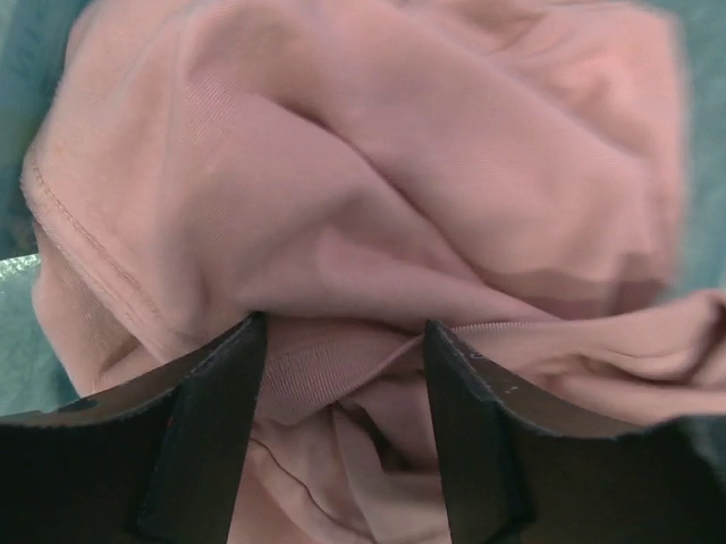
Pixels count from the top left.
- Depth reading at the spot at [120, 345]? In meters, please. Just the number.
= 0.14
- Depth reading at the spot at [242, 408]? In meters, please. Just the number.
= 0.12
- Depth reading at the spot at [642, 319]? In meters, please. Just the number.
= 0.14
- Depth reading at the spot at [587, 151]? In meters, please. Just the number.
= 0.14
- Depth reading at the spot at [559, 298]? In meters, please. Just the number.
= 0.16
